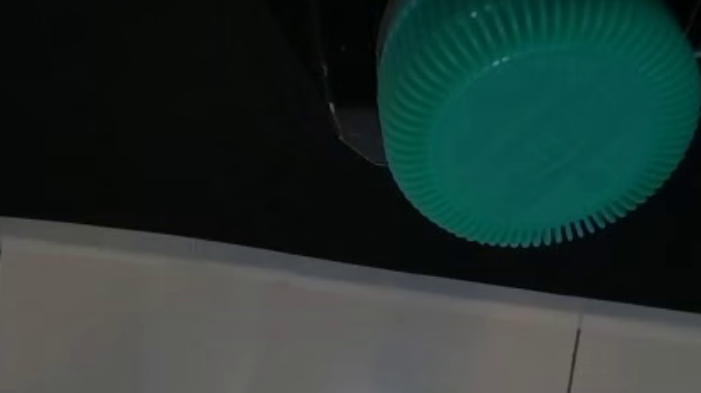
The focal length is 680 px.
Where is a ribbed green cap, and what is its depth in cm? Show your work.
Pixel: (541, 78)
Endpoints: (381, 110), (692, 58)
Apparent size = √((692 − 381)² + (110 − 58)²) = 315 px
Real size ≈ 3.1 cm
Depth = focal length × real size / apparent size = 680 × 3.1 / 315 = 6.7 cm
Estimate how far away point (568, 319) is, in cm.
48.3
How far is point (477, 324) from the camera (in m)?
0.478
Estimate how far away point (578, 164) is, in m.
0.069
